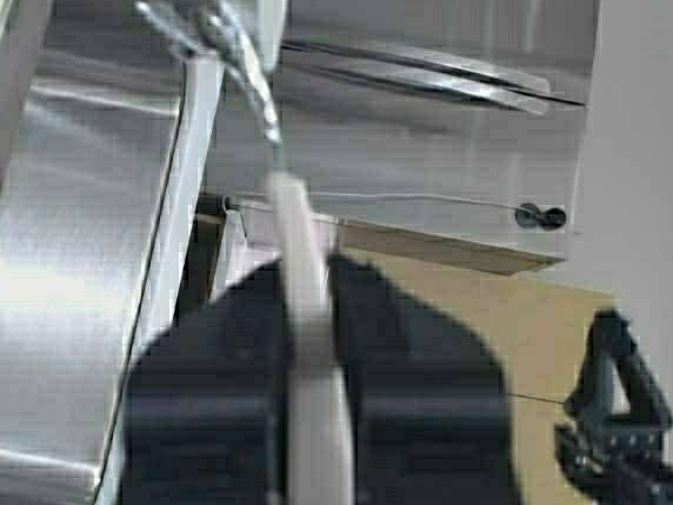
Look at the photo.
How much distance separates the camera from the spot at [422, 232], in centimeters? About 200.7cm.
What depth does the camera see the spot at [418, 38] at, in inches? 81.1in from the camera.
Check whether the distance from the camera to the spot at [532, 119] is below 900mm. no
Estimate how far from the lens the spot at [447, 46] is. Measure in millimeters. The depth is 2064mm.
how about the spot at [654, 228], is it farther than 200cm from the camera yes
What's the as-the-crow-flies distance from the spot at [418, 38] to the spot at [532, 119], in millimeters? I'd say 367mm.
